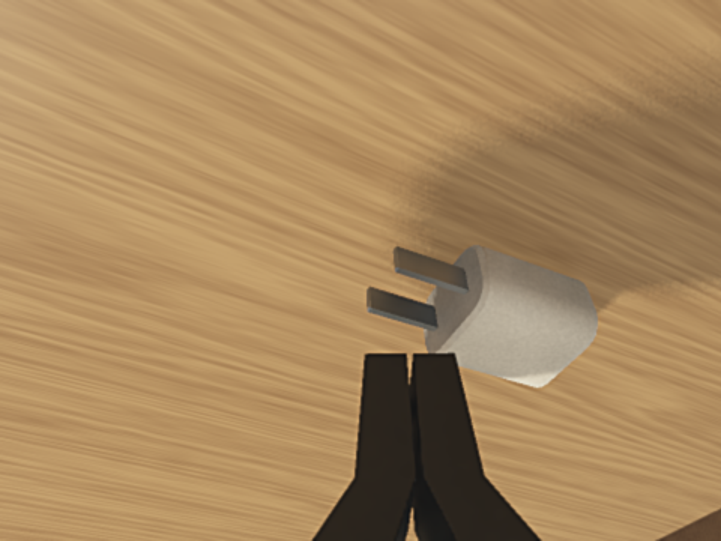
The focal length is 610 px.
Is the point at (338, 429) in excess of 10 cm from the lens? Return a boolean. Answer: True
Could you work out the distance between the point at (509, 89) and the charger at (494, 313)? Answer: 4.2 cm
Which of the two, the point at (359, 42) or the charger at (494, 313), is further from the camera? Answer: The charger at (494, 313)
